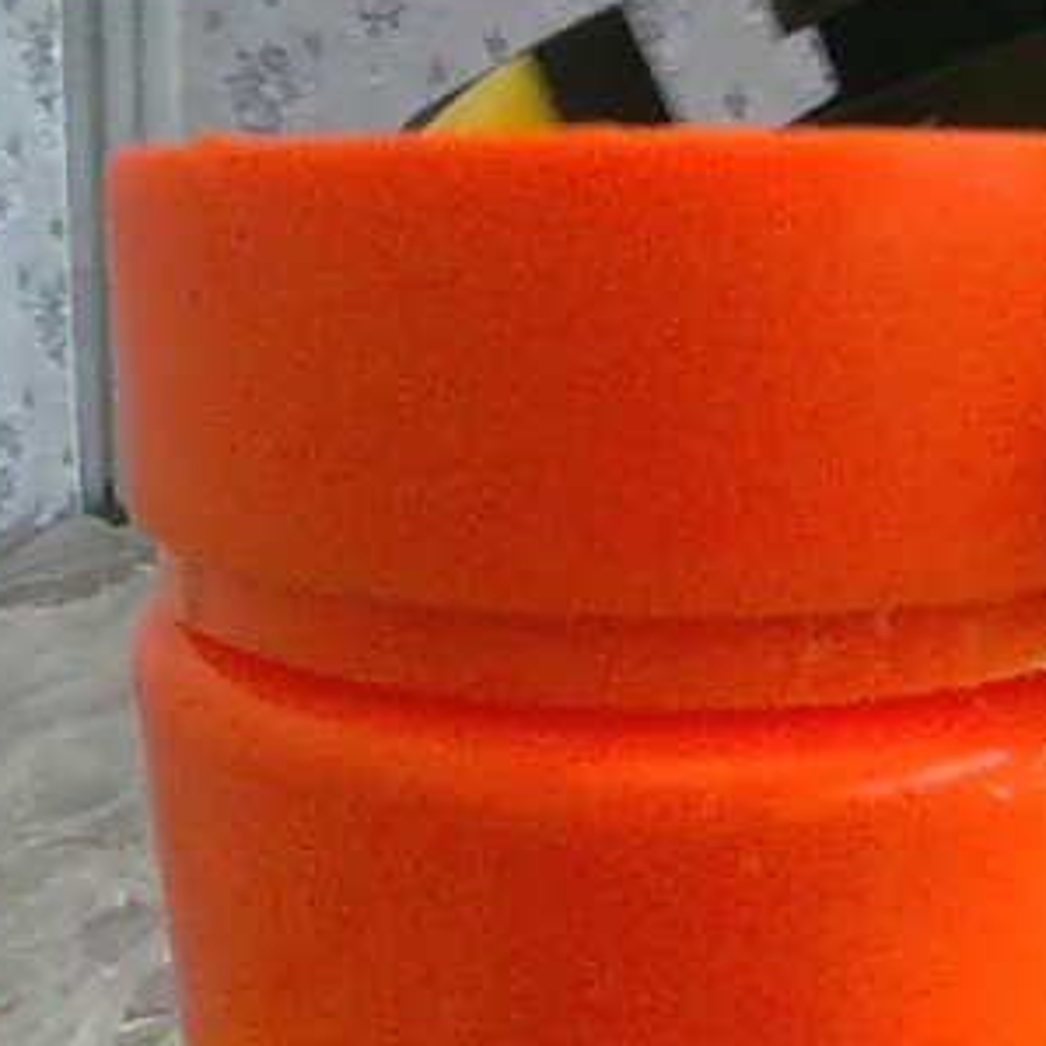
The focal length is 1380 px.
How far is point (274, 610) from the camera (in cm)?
5.0
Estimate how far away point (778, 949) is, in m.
0.05
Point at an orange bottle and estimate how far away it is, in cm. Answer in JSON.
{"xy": [666, 652], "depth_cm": 4.6}
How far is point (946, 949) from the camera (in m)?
0.05
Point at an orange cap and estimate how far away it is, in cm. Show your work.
Position in the image: (578, 414)
Edge pixels: (673, 127), (673, 704)
Span in the image = 704 - 127 = 577 px
Actual span ~ 1.9 cm
Distance = focal length * actual span / span in the image = 1380 * 1.9 / 577 = 4.5 cm
